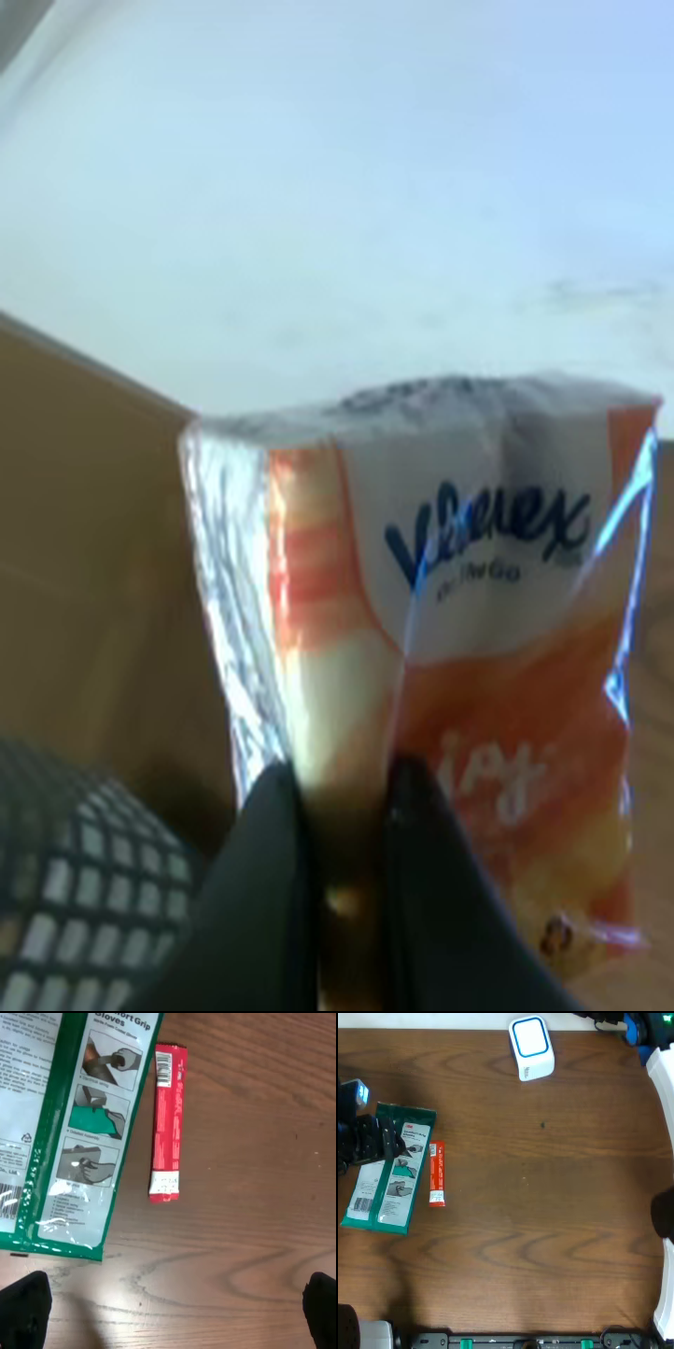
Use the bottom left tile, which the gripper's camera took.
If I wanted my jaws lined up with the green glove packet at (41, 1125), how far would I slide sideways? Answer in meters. left: 0.116 m
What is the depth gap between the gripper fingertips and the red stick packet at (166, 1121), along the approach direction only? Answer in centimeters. 22.7 cm
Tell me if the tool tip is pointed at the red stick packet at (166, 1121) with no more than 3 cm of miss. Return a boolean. true
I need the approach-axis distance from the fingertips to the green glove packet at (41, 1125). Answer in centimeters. 18.7 cm
